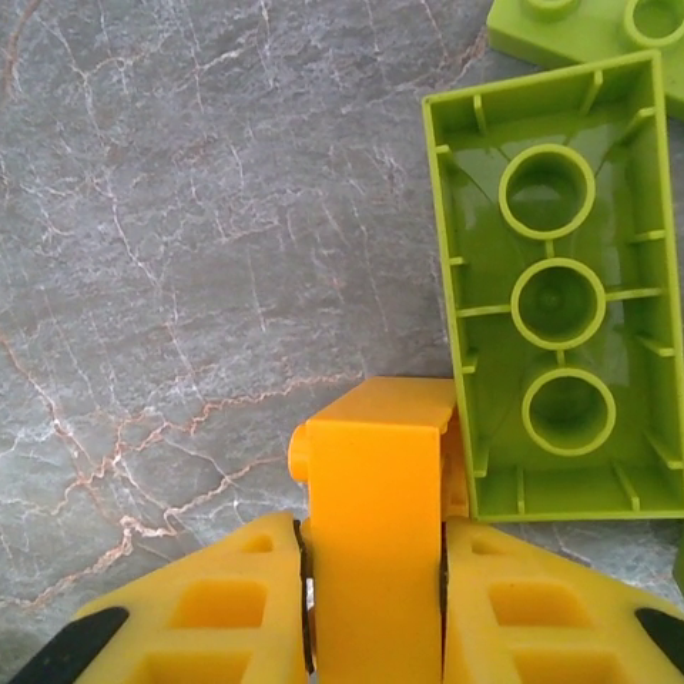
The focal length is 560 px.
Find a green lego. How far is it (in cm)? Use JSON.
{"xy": [549, 163], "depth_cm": 8.7}
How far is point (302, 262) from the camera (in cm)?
11.1
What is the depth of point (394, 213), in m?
0.10
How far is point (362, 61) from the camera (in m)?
0.10
